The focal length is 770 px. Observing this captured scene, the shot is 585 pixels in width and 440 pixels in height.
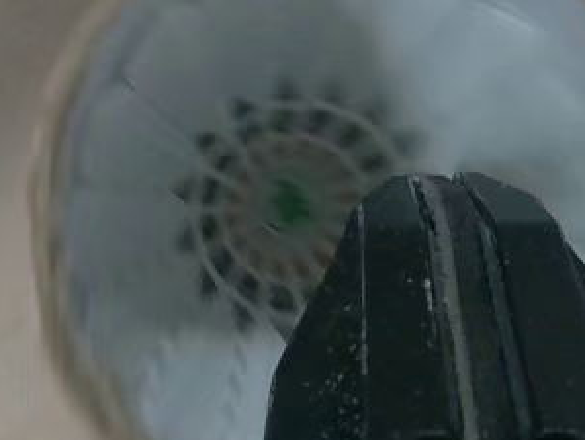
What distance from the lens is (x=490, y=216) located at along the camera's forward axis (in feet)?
0.246

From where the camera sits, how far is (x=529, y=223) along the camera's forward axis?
7.4 centimetres

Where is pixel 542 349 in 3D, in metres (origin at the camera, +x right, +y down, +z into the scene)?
(0.020, 0.010, 0.062)

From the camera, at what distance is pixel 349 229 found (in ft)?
0.251

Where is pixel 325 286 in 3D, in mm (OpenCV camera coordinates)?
(3, 6, 71)

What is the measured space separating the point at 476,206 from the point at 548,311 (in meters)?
0.017

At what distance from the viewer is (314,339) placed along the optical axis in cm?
6.6

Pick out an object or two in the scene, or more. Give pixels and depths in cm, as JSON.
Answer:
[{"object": "white shuttlecock", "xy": [315, 184], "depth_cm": 15.9}]

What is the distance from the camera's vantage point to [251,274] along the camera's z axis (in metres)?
0.155

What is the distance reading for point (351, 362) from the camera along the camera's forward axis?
2.47 inches

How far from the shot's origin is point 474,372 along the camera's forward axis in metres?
0.061

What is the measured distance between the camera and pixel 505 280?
0.221ft
